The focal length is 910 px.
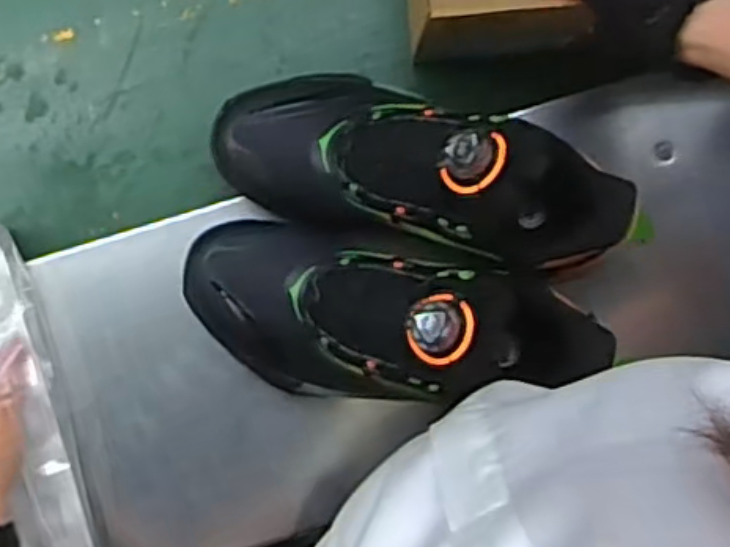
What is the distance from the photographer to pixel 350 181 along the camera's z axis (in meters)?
0.558

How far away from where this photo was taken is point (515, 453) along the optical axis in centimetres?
34.6

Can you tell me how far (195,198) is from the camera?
0.660 meters

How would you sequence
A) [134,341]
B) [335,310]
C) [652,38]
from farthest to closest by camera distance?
[134,341] > [335,310] > [652,38]

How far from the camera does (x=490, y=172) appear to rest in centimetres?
51.2

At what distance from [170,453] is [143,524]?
0.178 feet

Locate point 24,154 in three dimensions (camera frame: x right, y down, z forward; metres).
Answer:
(-0.255, -0.089, 0.664)

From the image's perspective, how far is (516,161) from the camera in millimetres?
506

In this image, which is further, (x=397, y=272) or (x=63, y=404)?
(x=63, y=404)

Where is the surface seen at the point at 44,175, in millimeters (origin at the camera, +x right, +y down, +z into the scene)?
(-239, -74, 664)

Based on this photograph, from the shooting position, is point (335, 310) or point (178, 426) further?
point (178, 426)

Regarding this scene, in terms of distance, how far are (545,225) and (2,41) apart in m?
0.421

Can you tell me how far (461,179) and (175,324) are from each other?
0.768 feet

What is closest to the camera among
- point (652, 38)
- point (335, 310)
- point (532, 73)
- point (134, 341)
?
point (652, 38)

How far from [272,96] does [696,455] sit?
386mm

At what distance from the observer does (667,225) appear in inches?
32.04

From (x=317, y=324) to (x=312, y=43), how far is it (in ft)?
0.775

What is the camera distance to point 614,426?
0.328 metres

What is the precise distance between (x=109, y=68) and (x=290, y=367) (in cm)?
27.1

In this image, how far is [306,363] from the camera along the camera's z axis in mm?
576

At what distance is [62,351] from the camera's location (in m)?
0.655

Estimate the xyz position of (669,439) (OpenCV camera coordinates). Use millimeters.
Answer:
(97, 53, 298)
